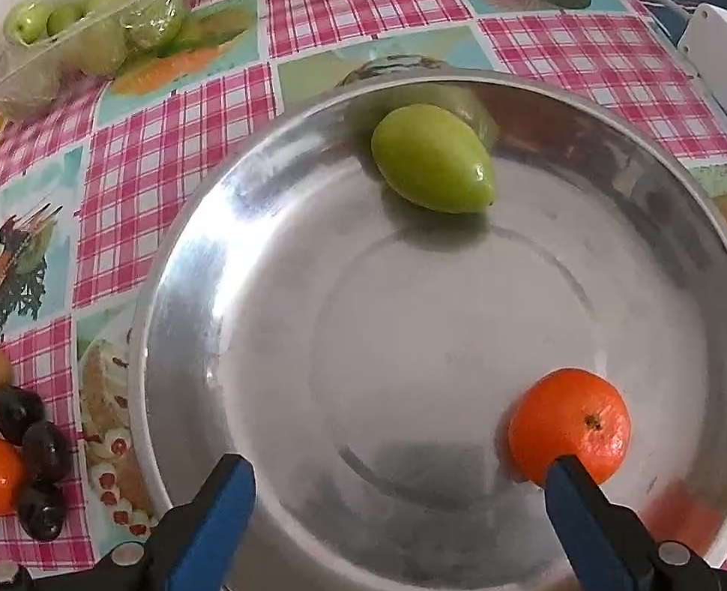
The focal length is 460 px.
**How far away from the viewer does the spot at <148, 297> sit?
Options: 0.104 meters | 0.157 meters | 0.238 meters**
0.157 meters

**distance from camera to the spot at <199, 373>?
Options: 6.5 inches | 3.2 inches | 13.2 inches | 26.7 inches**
6.5 inches

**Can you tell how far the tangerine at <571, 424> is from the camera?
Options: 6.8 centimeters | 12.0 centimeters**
12.0 centimeters

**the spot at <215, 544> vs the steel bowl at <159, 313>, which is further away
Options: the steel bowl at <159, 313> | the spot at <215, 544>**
the steel bowl at <159, 313>

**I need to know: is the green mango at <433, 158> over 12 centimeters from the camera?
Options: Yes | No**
Yes

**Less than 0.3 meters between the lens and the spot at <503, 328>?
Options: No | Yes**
Yes

